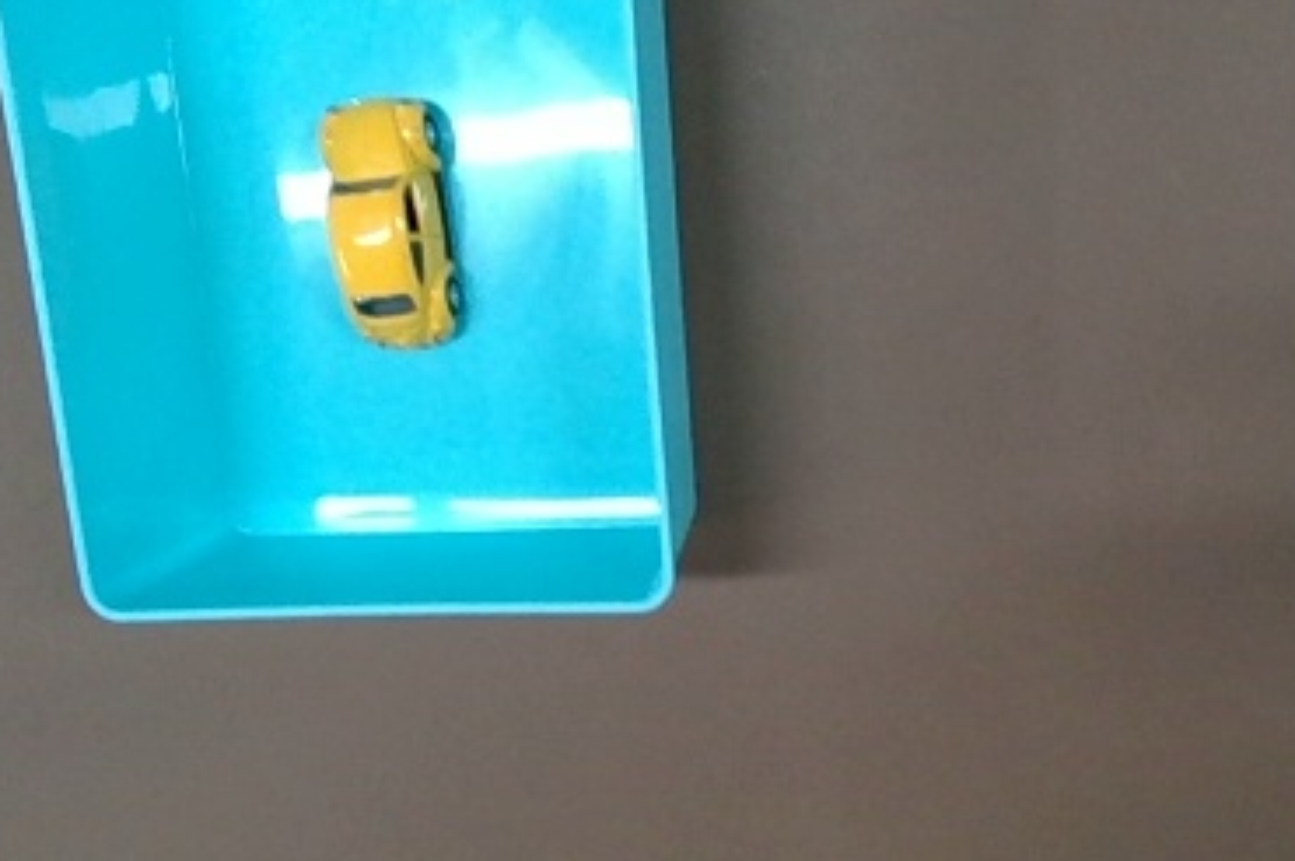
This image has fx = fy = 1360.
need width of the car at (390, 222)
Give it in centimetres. 4.8 centimetres.
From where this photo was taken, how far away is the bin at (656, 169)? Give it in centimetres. 52.6 centimetres.
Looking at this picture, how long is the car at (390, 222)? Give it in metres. 0.101 metres.
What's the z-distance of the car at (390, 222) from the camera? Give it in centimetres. 55.9 centimetres.
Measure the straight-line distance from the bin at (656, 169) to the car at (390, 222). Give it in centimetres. 12.0 centimetres.
